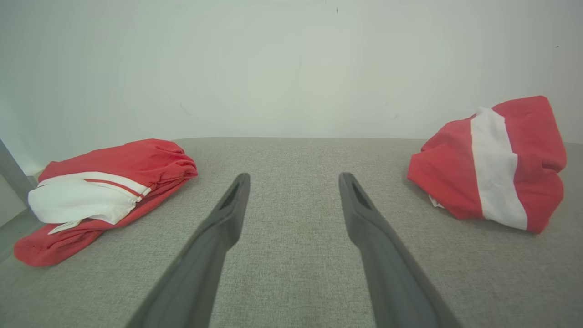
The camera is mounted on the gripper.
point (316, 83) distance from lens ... 0.576 m
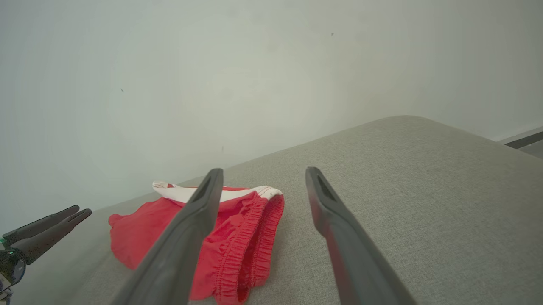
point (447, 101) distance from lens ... 0.602 m
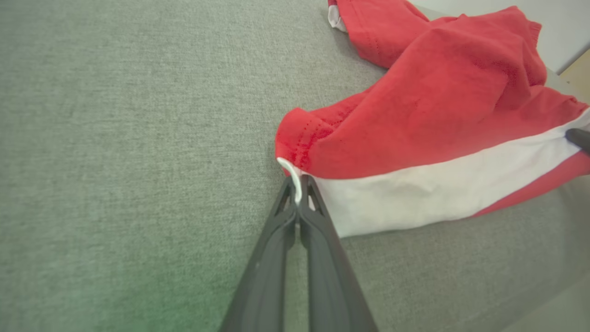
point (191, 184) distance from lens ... 0.106 m
